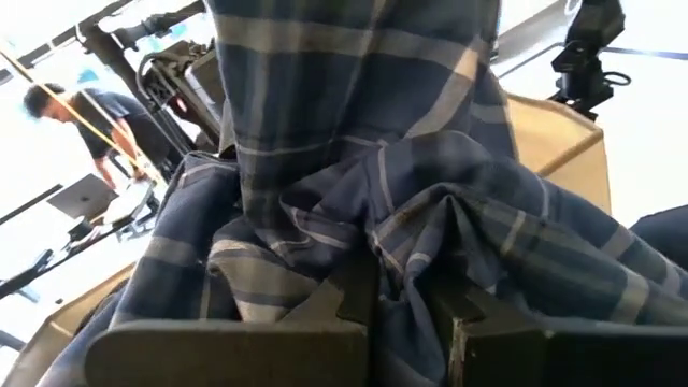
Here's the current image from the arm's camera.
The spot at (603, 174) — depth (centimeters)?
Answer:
34.1 cm
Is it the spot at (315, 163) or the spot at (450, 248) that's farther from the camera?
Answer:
the spot at (315, 163)
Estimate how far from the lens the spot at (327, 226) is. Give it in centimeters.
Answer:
10.2 cm
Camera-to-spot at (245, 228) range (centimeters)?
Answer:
11.1 cm
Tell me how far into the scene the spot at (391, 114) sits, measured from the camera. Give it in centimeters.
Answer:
10.6 cm
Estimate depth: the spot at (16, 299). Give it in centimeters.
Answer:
233.9 cm
